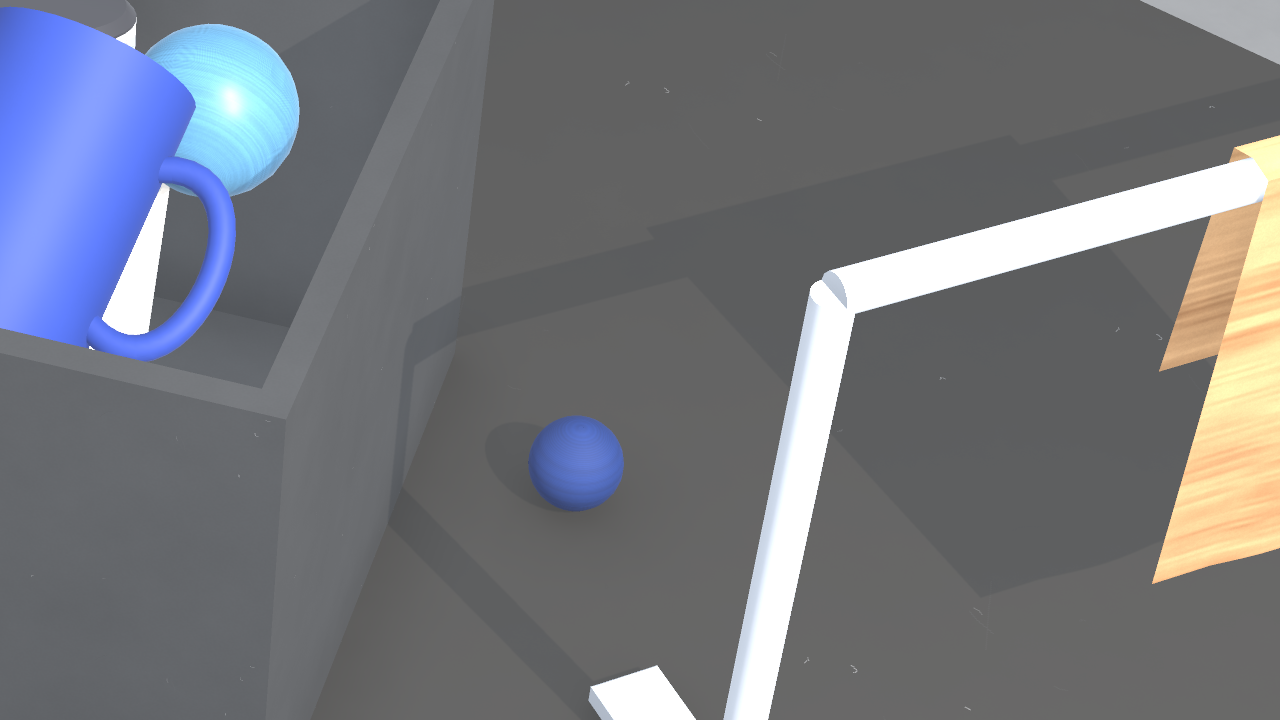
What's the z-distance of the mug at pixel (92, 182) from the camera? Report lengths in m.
around 1.15 m

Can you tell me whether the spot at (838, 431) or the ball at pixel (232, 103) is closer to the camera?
the ball at pixel (232, 103)

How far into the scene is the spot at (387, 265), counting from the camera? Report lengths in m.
around 1.21 m

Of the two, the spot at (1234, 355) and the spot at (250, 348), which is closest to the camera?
the spot at (1234, 355)

